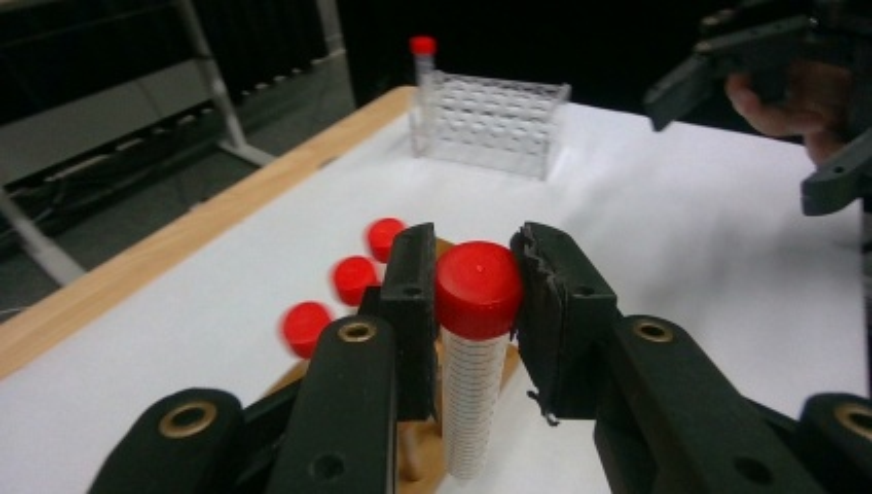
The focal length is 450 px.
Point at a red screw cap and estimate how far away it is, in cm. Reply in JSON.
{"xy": [480, 291], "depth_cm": 8.8}
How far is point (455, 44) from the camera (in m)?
1.22
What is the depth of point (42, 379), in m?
0.32
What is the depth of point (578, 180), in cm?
46.6
